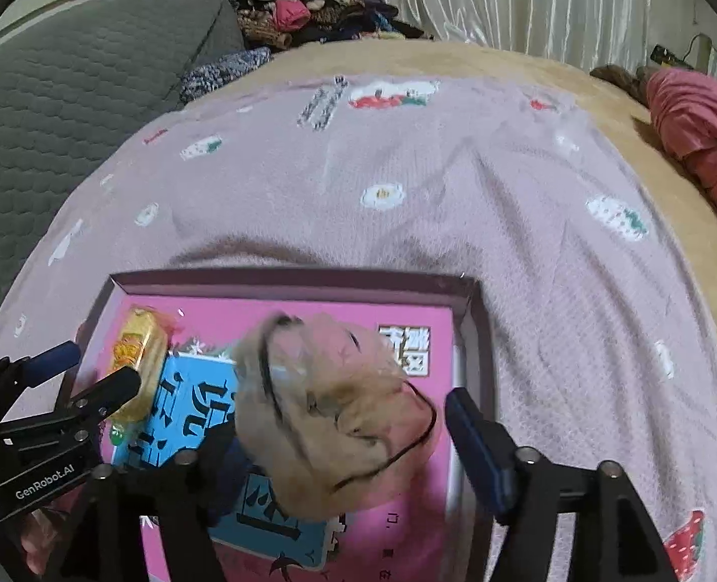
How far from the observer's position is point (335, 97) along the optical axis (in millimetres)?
436

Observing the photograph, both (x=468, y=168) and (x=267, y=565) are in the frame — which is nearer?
(x=267, y=565)

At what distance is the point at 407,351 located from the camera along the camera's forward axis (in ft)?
0.58

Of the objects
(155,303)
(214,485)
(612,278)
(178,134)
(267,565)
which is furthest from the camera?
(178,134)

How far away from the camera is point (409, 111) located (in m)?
0.37

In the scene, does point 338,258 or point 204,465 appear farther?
point 338,258

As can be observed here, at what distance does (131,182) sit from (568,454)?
0.59 metres

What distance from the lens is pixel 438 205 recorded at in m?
0.24

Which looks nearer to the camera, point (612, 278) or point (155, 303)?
point (612, 278)

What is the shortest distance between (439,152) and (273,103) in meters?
0.34

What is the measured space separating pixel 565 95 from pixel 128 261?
817 mm

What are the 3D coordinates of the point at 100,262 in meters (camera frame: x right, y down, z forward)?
(-0.301, -0.040, 0.271)

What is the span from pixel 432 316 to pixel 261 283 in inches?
4.51

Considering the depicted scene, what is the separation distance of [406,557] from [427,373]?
0.10 meters

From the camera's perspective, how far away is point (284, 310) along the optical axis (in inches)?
8.03

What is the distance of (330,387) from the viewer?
11.9 cm

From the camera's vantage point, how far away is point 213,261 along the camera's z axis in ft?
0.78

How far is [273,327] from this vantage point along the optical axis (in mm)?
127

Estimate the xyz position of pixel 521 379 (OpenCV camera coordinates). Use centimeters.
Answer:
(9.4, 5.0, 15.6)

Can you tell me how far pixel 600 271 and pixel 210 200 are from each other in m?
0.36

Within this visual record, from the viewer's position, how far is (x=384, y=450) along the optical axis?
0.12 meters

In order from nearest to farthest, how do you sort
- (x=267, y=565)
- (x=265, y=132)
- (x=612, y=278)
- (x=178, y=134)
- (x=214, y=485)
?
(x=214, y=485) → (x=267, y=565) → (x=612, y=278) → (x=265, y=132) → (x=178, y=134)

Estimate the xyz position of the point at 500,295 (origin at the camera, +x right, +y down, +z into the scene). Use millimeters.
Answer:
(92, 2, 188)
